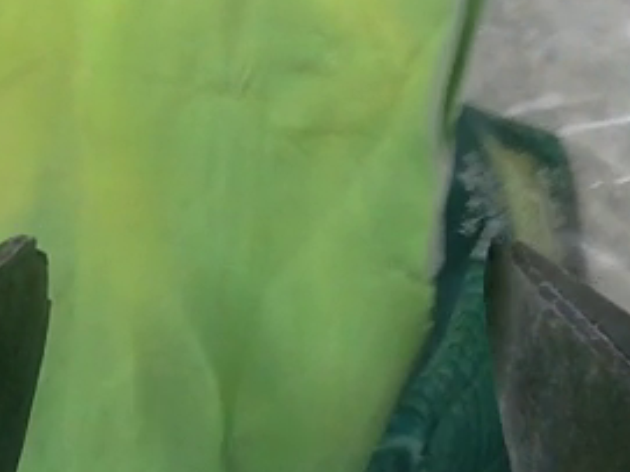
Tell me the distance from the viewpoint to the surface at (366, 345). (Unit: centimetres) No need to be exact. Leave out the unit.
14
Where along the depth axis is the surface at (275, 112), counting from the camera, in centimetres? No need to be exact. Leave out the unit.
14
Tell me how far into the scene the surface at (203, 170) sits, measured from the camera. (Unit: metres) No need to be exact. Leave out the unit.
0.16
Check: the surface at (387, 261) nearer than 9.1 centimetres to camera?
no
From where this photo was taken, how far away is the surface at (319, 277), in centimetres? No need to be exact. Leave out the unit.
14
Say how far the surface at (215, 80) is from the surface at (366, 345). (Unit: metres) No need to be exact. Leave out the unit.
0.05
